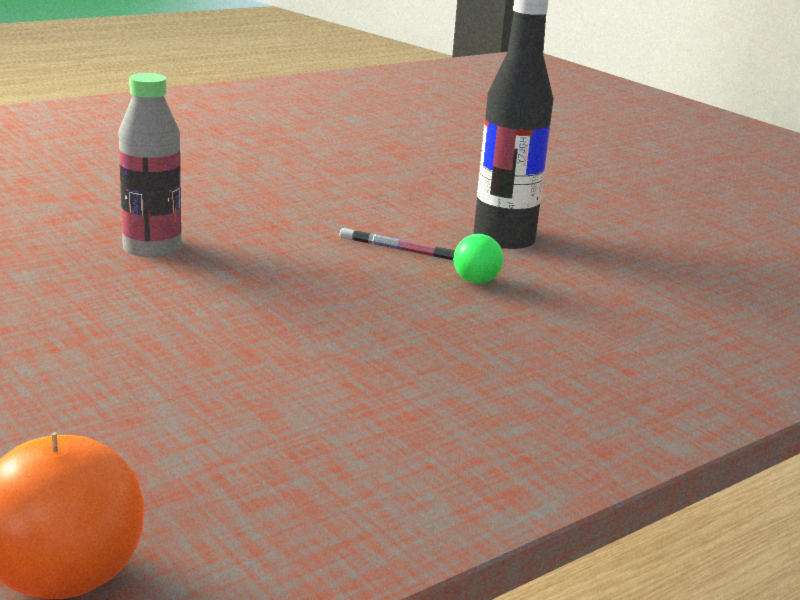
Based on this photo, what's the distance between the bottle located at (516, 134) and the pencil located at (397, 244)? A rough figure will do. Spell it out. fifteen centimetres
Who's farther from the camera here, point (687, 455) or the ball located at (478, 258)? the ball located at (478, 258)
Check if point (611, 96) is closer to camera than the pencil located at (397, 244). Reply YES or NO. NO
how far between point (276, 449) and the ball located at (478, 258)
A rough figure will do. Spell it out. thirty centimetres
Tell me if point (276, 449) is nearer to the camera than 30 centimetres. Reply YES or NO. NO
